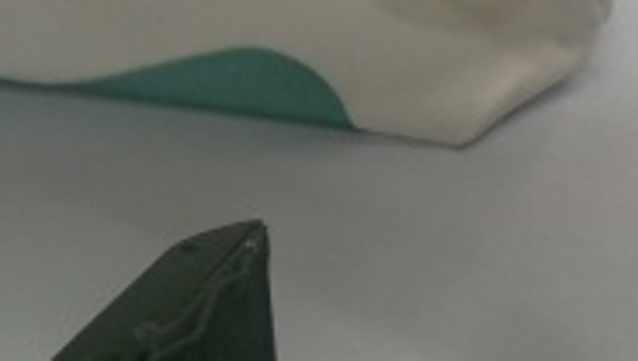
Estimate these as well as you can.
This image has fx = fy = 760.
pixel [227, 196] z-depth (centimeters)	17.5
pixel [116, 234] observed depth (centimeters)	17.5
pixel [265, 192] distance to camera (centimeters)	17.4
